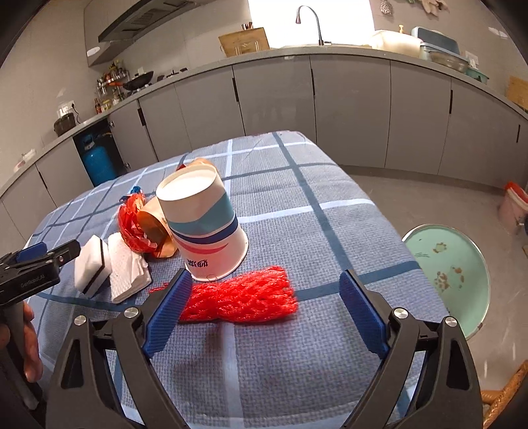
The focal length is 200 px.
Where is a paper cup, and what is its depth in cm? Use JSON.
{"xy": [195, 203], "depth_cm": 13.4}
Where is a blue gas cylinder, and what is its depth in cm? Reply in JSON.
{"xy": [96, 160], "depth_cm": 129.2}
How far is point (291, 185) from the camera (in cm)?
27.2
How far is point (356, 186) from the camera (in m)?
0.261
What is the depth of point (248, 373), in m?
0.106
